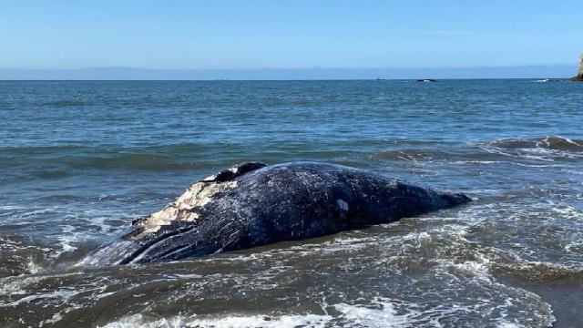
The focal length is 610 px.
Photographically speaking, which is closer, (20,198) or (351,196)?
(351,196)

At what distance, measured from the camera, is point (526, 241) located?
7.43 meters

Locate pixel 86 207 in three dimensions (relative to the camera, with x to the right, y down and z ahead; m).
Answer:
(-3.38, 0.72, 10.16)

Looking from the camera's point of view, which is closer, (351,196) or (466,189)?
(351,196)

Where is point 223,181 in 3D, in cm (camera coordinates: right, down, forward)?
(-86, 23, 780)

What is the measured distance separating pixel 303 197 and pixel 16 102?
5074cm

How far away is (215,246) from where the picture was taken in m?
7.09

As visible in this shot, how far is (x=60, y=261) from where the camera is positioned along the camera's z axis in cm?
729

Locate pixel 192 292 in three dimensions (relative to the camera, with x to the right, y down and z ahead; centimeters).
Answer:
(-93, 121, 579)

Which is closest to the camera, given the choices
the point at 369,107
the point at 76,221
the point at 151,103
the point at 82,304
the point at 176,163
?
the point at 82,304

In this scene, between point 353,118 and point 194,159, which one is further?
point 353,118

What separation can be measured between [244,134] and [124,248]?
56.3 feet

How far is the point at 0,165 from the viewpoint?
1516 centimetres

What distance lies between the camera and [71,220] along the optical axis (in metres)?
9.23

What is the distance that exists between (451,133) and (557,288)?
18246 millimetres

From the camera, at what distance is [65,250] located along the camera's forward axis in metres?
7.73

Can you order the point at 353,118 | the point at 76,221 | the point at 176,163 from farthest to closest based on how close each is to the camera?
1. the point at 353,118
2. the point at 176,163
3. the point at 76,221

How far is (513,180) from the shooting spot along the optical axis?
39.7 feet

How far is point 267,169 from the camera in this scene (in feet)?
26.2

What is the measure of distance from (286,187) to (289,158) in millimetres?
9531

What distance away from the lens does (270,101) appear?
55000 mm

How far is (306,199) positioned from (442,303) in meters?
2.69

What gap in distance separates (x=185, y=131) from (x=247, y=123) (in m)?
5.06
